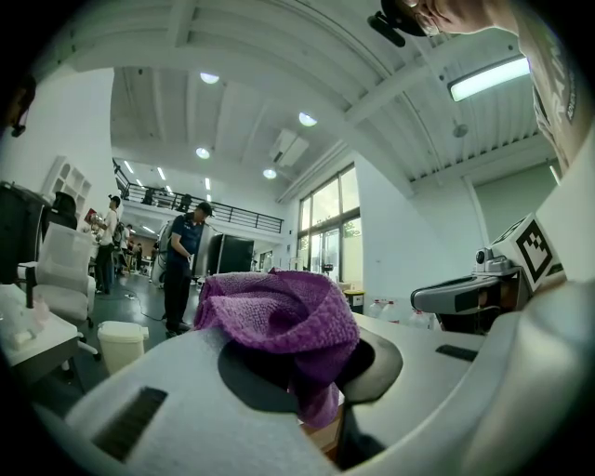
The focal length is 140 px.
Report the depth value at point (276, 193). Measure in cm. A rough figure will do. about 660 cm
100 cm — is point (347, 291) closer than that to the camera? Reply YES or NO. NO
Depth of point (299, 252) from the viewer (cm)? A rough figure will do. about 559 cm
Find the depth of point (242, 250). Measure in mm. about 1504 mm
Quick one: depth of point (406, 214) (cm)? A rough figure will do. about 230 cm
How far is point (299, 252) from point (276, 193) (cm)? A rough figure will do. about 313 cm
